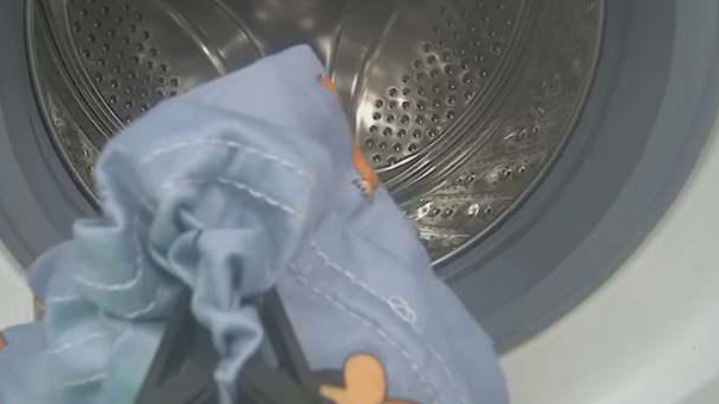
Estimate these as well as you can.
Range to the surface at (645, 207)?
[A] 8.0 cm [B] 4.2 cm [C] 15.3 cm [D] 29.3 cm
[D] 29.3 cm
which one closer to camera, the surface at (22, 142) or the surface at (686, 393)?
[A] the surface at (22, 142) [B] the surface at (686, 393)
[A] the surface at (22, 142)
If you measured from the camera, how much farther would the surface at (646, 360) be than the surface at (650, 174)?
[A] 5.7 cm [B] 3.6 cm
[A] 5.7 cm
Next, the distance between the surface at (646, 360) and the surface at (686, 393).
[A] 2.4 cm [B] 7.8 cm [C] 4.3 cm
[A] 2.4 cm
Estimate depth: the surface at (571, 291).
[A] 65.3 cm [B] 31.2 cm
[B] 31.2 cm
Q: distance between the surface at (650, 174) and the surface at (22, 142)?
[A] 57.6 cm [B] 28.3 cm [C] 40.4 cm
[B] 28.3 cm
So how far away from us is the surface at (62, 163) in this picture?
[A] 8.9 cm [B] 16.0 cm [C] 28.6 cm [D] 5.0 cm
[C] 28.6 cm
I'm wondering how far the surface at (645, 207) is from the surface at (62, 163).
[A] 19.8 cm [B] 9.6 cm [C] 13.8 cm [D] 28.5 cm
[D] 28.5 cm
